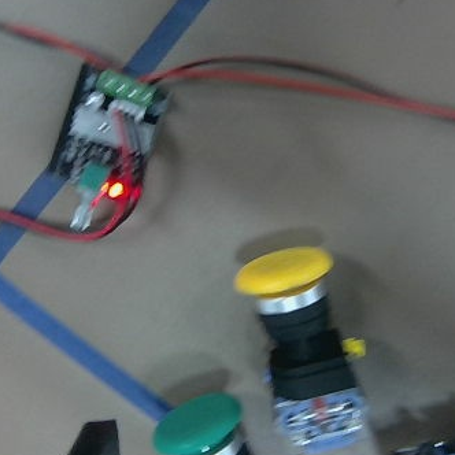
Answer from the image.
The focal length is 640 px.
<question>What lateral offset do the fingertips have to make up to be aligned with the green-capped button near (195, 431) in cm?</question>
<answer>left: 3.8 cm</answer>
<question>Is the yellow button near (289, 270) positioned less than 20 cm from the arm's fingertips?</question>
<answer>yes</answer>
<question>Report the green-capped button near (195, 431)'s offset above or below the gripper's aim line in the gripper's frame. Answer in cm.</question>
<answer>down: 4.0 cm</answer>
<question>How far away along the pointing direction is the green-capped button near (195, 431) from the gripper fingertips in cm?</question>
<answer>8.2 cm</answer>
